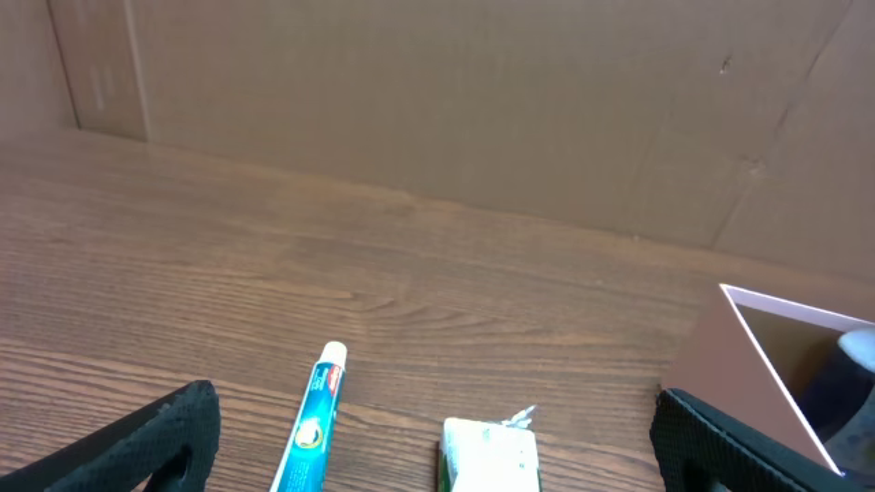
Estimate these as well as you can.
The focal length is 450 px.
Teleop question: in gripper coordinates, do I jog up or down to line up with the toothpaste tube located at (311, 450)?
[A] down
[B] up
A
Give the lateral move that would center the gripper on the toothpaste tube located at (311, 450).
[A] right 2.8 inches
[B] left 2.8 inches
B
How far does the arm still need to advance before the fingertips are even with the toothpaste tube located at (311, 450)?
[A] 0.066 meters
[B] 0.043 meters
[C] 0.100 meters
C
